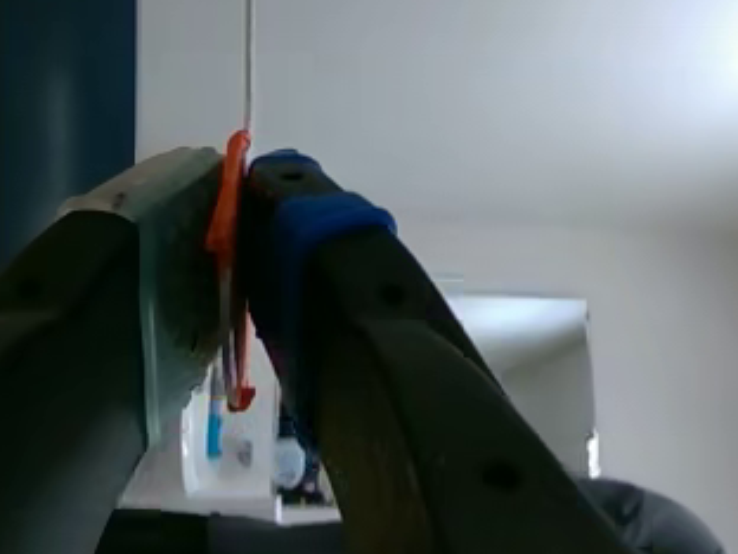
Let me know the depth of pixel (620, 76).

Roughly 1.88 m from the viewpoint.

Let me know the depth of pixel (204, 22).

Roughly 1.70 m from the viewpoint.

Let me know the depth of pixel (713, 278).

Roughly 2.73 m from the viewpoint.

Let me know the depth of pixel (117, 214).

Roughly 0.10 m from the viewpoint.

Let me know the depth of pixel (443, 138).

Roughly 2.18 m from the viewpoint.

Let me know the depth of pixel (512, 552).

Roughly 0.06 m from the viewpoint.

